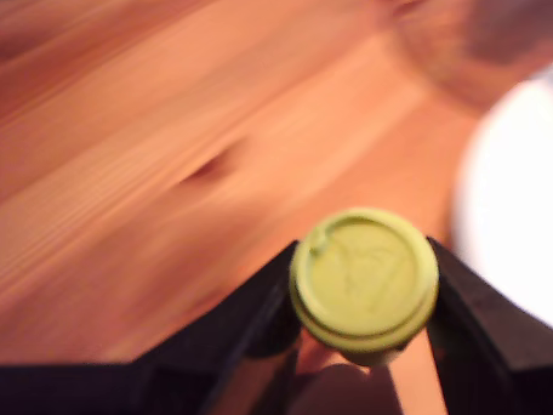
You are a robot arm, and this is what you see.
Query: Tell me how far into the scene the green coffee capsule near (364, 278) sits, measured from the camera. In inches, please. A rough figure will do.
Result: Along the camera's viewing axis, the green coffee capsule near (364, 278) is 4 inches out.
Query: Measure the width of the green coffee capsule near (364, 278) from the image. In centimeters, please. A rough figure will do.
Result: The green coffee capsule near (364, 278) is approximately 3 centimeters in width.
